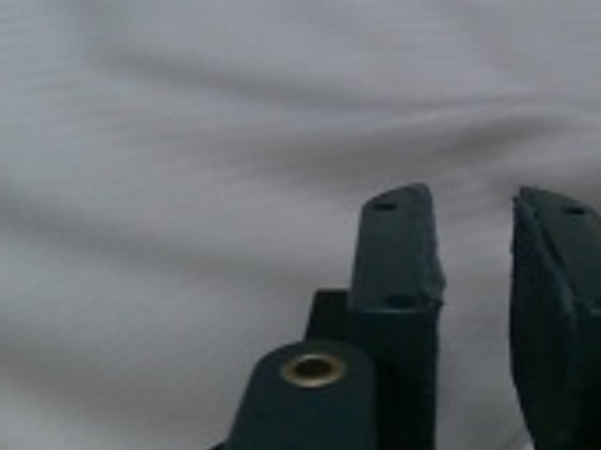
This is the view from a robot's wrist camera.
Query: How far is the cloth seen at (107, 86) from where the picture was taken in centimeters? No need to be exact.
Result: The depth is 17 cm.
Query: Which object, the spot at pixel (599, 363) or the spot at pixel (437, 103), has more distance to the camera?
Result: The more distant is the spot at pixel (437, 103).
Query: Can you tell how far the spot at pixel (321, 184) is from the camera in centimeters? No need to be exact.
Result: About 15 cm from the camera.
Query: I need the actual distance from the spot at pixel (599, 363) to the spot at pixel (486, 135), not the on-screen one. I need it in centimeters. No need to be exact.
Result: approx 7 cm
